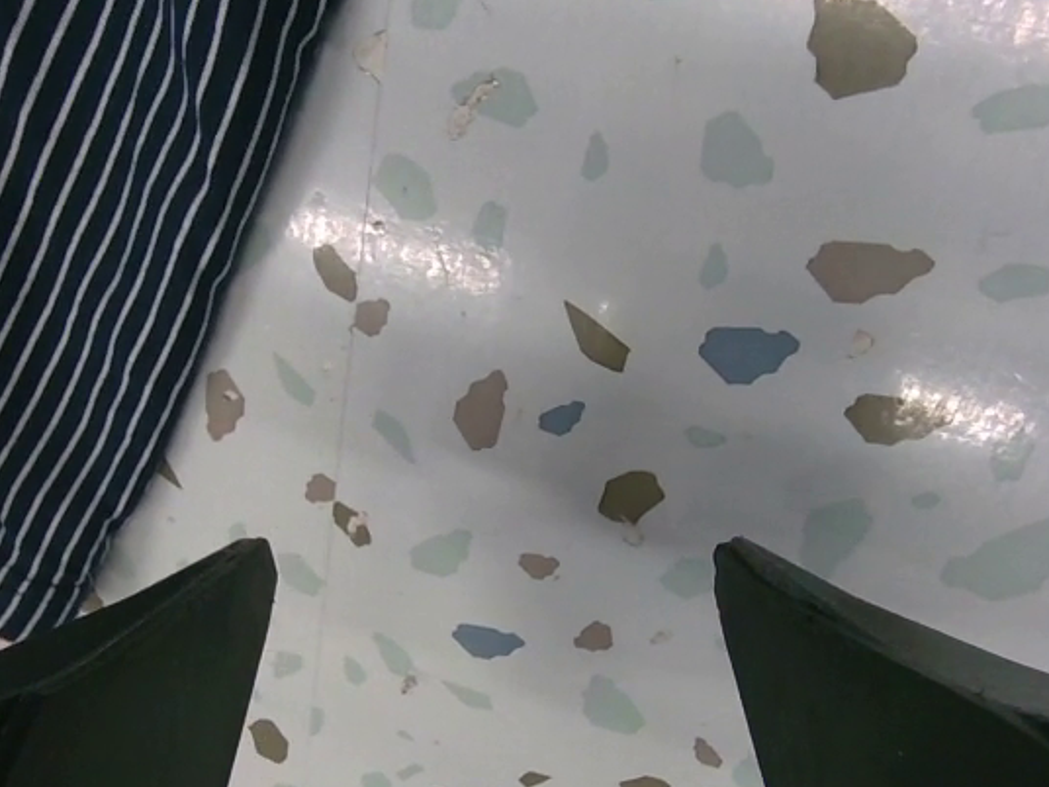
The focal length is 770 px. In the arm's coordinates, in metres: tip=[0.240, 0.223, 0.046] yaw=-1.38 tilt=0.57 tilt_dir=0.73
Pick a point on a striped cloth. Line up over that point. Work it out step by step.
Striped cloth: pixel (71, 136)
Going straight down, the gripper lands at: (541, 476)
Error right in the picture ~ -0.103 m
Error up in the picture ~ 0.075 m
Picture right, in the arm's axes = (cos(yaw), sin(yaw)) = (cos(-1.38), sin(-1.38)) = (0.190, -0.982)
Picture up, in the arm's axes = (-sin(yaw), cos(yaw)) = (0.982, 0.190)
Move = error right * picture right + error up * picture up = -0.103 * (0.190, -0.982) + 0.075 * (0.982, 0.190) = (0.054, 0.115) m
New position = tip + move = (0.240, 0.223) + (0.054, 0.115) = (0.294, 0.338) m
Length of the move = sqrt(0.054**2 + 0.115**2) = 0.127 m
Lined up to begin with (within 0.02 m)? 0.127 >= 0.02, so no
